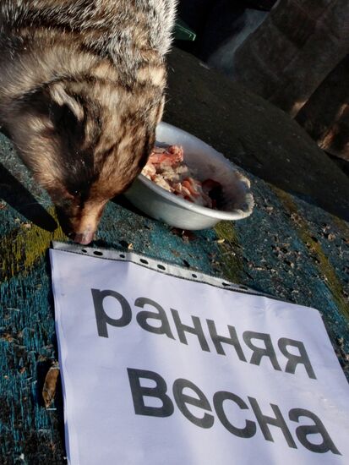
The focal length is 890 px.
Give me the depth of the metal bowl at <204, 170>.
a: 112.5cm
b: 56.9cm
a
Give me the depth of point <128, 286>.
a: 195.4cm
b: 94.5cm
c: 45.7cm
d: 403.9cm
b
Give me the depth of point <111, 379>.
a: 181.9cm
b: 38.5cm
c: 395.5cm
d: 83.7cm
d
